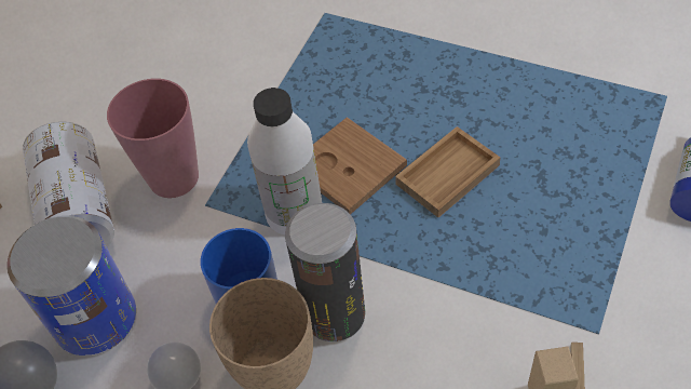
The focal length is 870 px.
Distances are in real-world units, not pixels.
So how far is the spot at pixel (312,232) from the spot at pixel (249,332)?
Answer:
13 centimetres
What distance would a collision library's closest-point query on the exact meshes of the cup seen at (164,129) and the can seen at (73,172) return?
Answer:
3 centimetres
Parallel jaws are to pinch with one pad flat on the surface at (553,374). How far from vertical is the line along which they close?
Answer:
0°
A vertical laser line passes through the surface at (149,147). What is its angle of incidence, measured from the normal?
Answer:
85°
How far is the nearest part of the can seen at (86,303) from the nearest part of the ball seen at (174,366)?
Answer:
4 centimetres
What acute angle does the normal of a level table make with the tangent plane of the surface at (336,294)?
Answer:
0°
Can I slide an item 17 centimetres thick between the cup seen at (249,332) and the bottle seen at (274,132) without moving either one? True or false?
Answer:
false
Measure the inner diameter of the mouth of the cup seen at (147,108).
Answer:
7 centimetres
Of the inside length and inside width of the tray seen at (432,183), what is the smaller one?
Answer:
5 centimetres
